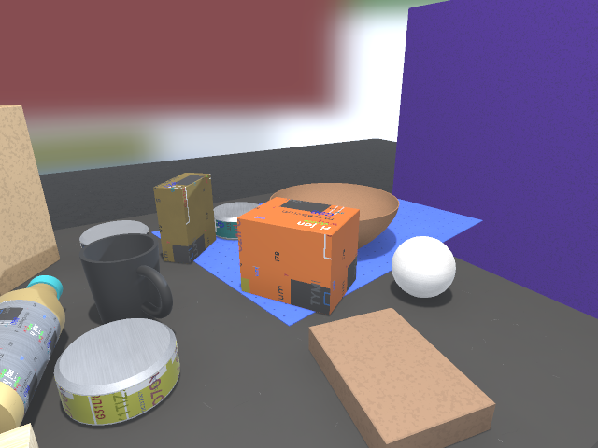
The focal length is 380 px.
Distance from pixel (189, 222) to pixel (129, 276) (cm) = 14 cm
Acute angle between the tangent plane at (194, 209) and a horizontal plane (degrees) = 90 degrees
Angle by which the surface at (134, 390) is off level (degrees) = 89 degrees
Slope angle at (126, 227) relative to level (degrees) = 0 degrees
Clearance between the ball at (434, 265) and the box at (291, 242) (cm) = 4 cm
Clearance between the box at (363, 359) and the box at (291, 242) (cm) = 4 cm
